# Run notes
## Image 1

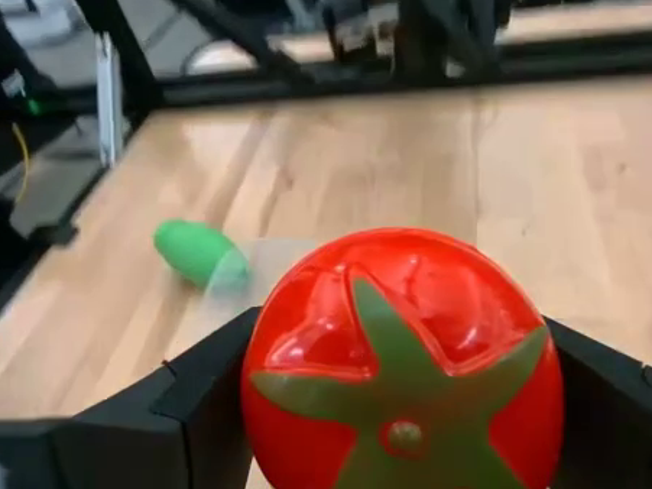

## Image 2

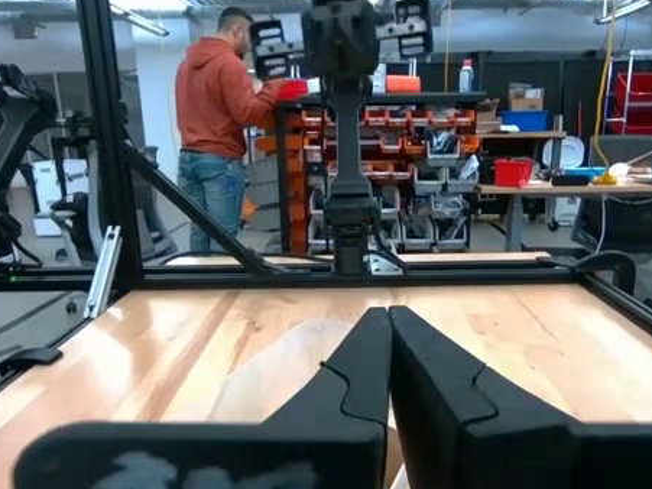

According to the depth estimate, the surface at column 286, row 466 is 3.5 cm from the camera.
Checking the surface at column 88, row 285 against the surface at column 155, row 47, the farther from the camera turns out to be the surface at column 155, row 47.
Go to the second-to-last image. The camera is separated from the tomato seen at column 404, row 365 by 6.5 cm.
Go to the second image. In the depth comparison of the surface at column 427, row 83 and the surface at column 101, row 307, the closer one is the surface at column 101, row 307.
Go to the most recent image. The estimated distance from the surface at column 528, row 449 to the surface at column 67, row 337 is 66.4 cm.
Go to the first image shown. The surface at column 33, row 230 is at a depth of 50.2 cm.
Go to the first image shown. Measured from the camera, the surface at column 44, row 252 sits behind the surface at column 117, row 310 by 7.3 cm.
